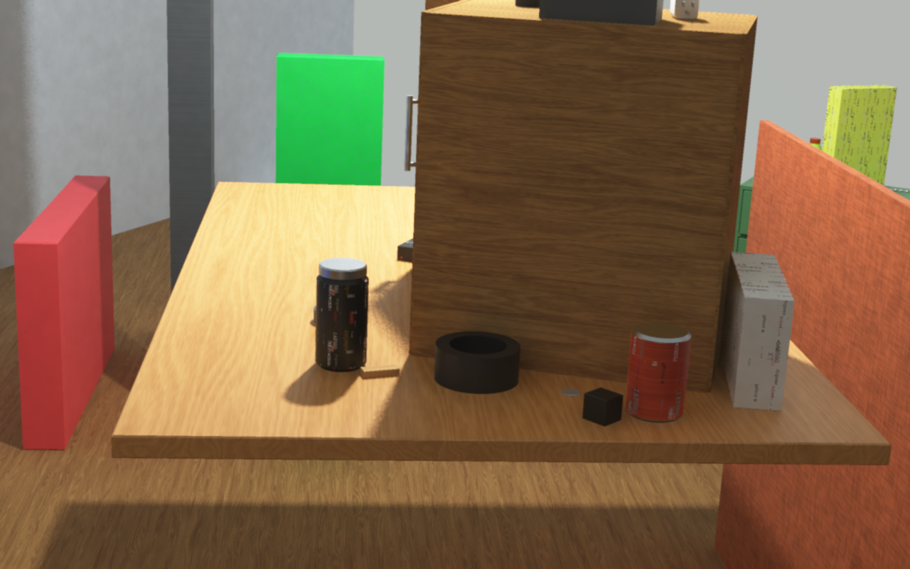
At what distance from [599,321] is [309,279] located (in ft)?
1.972

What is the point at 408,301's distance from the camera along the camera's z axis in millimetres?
2150

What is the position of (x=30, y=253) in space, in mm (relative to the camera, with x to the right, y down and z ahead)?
(-1078, -78, 3486)

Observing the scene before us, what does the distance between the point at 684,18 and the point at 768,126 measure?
1.150 meters

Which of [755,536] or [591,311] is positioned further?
[755,536]

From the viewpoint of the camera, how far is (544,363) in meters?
1.858

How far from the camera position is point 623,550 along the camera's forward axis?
10.610 ft

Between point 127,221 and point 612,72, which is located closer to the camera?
point 612,72

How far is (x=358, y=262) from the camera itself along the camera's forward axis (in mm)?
1826

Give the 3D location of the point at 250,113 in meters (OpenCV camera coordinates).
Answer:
(-0.978, -0.818, 6.574)

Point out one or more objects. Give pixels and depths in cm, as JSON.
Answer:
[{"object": "block", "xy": [602, 407], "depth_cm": 167.8}, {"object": "can", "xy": [657, 372], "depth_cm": 168.0}]

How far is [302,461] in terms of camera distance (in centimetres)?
364.1

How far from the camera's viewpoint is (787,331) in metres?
1.729

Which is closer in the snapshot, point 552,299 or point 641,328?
point 641,328

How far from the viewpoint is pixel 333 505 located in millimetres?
3397

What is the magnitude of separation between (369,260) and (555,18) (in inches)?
28.80

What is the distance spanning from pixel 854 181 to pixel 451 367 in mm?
1009

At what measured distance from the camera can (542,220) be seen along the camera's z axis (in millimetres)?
1806
